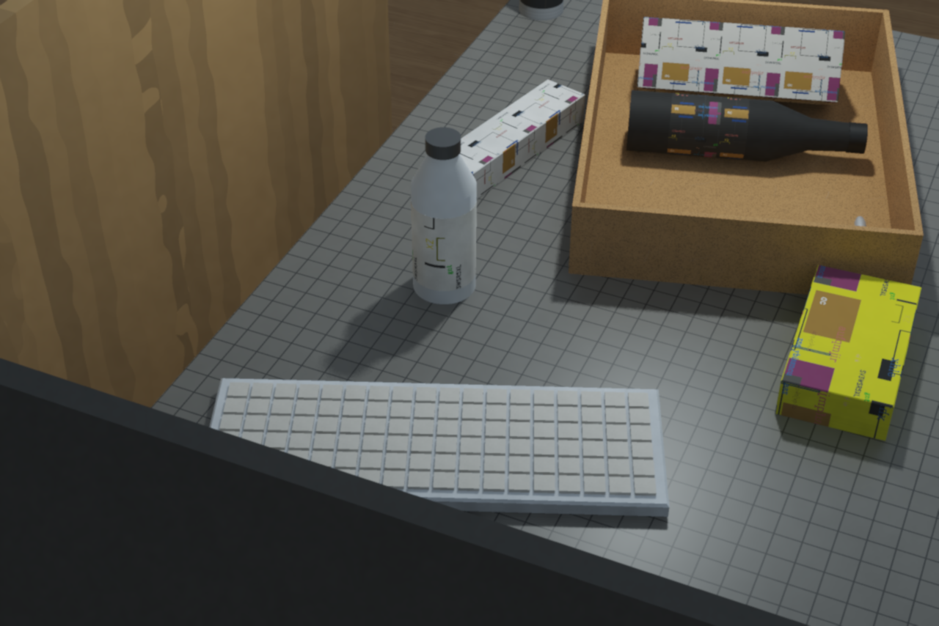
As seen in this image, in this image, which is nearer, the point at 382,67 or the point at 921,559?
the point at 921,559

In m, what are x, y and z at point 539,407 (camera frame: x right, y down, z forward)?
(0.056, 0.076, 1.200)

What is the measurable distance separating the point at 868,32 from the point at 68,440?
102.0 centimetres

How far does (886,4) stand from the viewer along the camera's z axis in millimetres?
3351

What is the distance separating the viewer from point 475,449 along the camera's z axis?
3.819 feet

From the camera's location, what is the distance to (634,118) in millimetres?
1466

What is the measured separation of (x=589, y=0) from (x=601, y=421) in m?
0.73

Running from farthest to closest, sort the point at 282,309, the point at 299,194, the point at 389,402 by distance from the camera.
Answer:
1. the point at 299,194
2. the point at 282,309
3. the point at 389,402

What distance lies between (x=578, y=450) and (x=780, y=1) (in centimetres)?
241.8

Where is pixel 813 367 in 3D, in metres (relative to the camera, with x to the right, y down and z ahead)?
(0.276, 0.044, 1.208)

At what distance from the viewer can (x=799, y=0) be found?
132.41 inches

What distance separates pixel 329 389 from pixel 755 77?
586 mm

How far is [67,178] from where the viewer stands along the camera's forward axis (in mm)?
1420

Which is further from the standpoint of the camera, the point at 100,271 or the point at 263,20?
the point at 263,20

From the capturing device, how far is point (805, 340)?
4.046ft

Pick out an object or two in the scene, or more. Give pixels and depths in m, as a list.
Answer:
- bottle (733, 128): 1.457 m

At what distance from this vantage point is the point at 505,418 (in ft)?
3.91

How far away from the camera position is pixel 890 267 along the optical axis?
4.291ft
